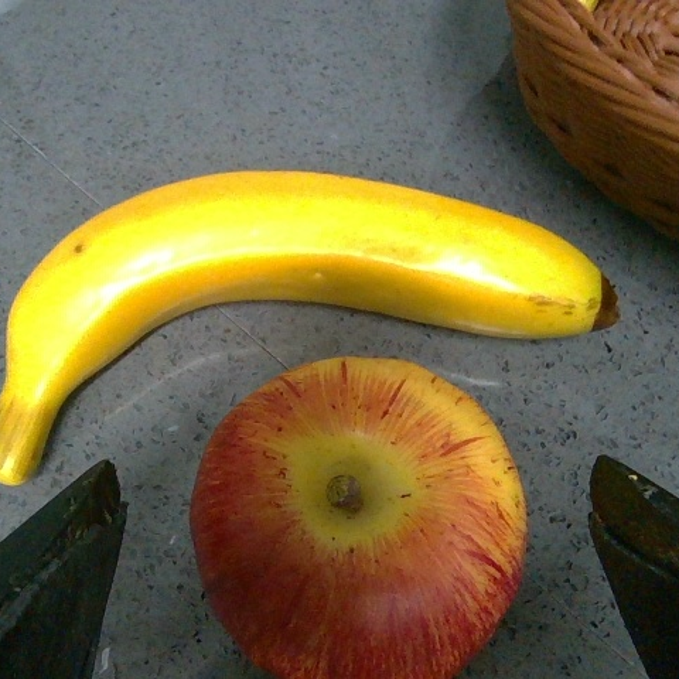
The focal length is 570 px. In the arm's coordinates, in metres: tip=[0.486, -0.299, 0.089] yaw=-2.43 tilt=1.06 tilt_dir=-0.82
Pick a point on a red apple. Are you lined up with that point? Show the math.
Red apple: pixel (355, 517)
Going straight down, the gripper lands at: (340, 476)
Gap right in the image: about 0.002 m
Gap up in the image: about -0.007 m
Image right, in the arm's axes = (cos(yaw), sin(yaw)) = (cos(-2.43), sin(-2.43)) = (-0.757, -0.653)
Image up, in the arm's axes = (-sin(yaw), cos(yaw)) = (0.653, -0.757)
Move = gap right * image right + gap up * image up = 0.002 * (-0.757, -0.653) + (-0.007) * (0.653, -0.757) = (-0.006, 0.004) m
New position = tip + move = (0.486, -0.299) + (-0.006, 0.004) = (0.480, -0.295) m
Distance to move = sqrt((-0.006)^2 + 0.004^2) = 0.007 m
Lined up (within 0.02 m)? 0.007 < 0.02, so yes
